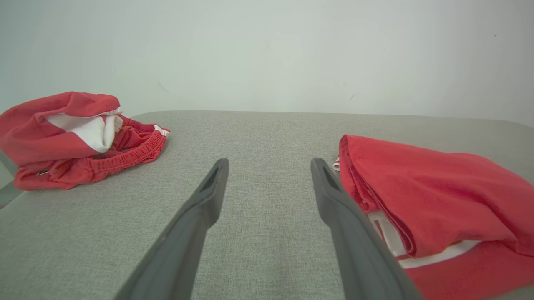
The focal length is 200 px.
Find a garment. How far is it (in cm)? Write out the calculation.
Position in the image: (71, 142)
Opposite edges: (72, 92), (95, 181)
Span in pixels = √((95 − 72)² + (181 − 92)²) = 92 px
True span ≈ 11.6 cm
Distance = focal length × true span / span in pixels = 200 × 11.6 / 92 = 25.2 cm
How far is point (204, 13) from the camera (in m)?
0.513
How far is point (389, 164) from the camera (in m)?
0.239
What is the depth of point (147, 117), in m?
0.469
